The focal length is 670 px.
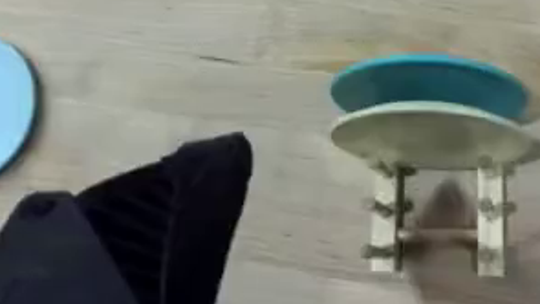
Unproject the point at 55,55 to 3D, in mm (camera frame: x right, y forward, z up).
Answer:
(-160, 547, 75)

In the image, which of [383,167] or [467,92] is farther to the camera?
[383,167]

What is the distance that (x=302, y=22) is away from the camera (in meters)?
0.481

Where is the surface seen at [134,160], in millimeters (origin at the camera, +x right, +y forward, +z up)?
(-94, 510, -5)

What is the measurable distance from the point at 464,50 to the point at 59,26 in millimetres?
312

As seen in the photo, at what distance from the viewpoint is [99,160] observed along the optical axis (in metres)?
0.520

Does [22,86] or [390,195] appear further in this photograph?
[22,86]

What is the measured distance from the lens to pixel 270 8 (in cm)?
49.2

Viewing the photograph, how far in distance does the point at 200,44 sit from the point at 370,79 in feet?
0.642

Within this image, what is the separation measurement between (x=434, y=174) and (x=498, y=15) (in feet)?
0.386

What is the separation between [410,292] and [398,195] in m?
0.062

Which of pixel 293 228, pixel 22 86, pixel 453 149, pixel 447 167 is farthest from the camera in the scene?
pixel 22 86

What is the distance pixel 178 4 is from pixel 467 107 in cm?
27.5

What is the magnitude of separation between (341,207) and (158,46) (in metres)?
0.186

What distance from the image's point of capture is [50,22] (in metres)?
0.553

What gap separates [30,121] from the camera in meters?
0.535

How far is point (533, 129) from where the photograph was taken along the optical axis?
1.357 ft

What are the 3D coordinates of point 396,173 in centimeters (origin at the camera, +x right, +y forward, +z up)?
(8.1, 42.5, -1.4)

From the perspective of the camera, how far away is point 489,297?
41.0cm

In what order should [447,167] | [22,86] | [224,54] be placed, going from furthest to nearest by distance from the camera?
[22,86] > [224,54] > [447,167]

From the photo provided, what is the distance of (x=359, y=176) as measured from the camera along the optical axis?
45.0 centimetres

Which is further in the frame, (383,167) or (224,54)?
(224,54)

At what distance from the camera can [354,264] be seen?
44.3cm
